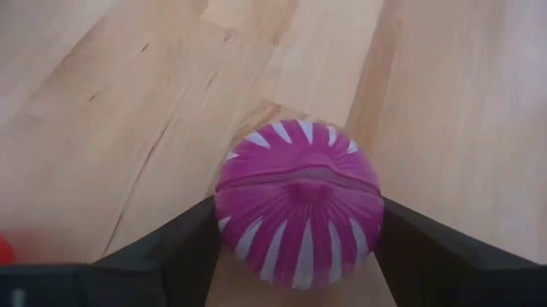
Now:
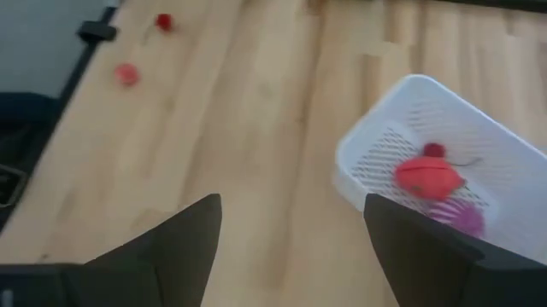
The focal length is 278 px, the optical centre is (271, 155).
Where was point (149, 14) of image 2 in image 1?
out of view
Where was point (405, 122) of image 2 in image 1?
out of view
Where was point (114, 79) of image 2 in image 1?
out of view
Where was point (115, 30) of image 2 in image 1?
out of view
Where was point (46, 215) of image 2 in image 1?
[19, 70]
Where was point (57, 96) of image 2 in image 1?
out of view
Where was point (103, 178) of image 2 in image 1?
[175, 25]
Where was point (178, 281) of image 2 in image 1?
on the gripper
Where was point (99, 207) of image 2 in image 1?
[157, 79]
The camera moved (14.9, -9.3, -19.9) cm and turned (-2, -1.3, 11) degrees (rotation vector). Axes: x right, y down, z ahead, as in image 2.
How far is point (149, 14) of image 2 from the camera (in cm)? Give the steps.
In image 1: out of view, so can't triangulate
Depth ≈ 44.6 cm
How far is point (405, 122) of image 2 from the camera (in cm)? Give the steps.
In image 1: out of view, so can't triangulate
Depth ≈ 35.5 cm
